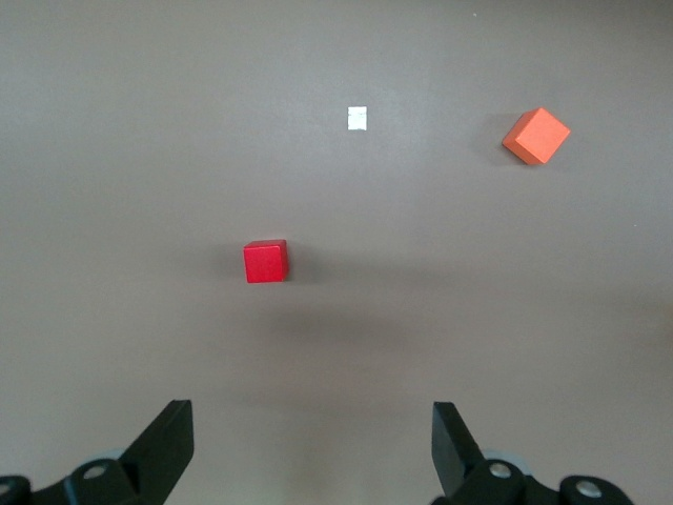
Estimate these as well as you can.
Please report the distance between the lens and point (379, 342). Answer in cm. Just the number.
60.1
How far does point (192, 74) lie from the point of view of this shot in cm? Just the number.
53.1
how far is it point (514, 42) to point (192, 74)
Answer in cm. Just the number.
41.7
Point (64, 431) and point (460, 24): which one is nearer to the camera?
point (460, 24)
How far off is point (514, 42) from whoever took this picture in cm? Just the number.
51.5
Work out how far point (272, 99) is from the camera's viewpoint. Answer in cm. Just the number.
53.5
What's the straight distance from point (64, 431) over to point (222, 261) in cm? Just the number.
38.9
How far from the camera would you say point (222, 261) is in cm? Just the number.
58.2
